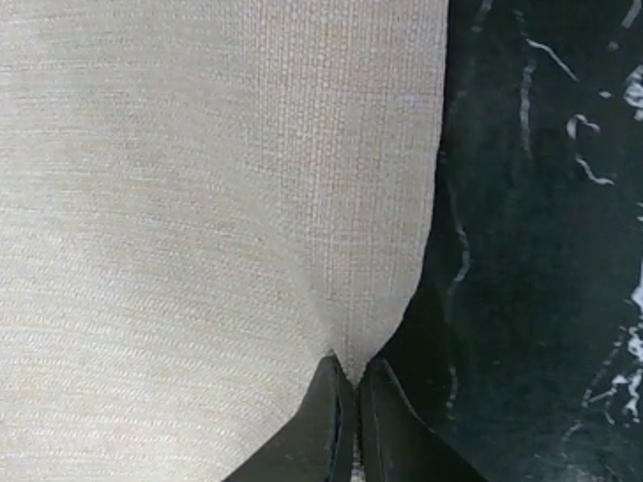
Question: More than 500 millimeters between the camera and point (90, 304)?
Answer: No.

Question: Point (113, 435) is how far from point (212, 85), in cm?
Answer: They're about 11.5 centimeters apart.

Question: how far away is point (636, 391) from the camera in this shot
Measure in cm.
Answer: That's 22.1 centimeters.

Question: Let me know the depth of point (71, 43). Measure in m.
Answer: The depth is 0.186 meters.

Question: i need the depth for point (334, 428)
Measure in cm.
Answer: Somewhere near 10.2 centimeters.

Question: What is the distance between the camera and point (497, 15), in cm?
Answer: Looks like 18.4 centimeters.

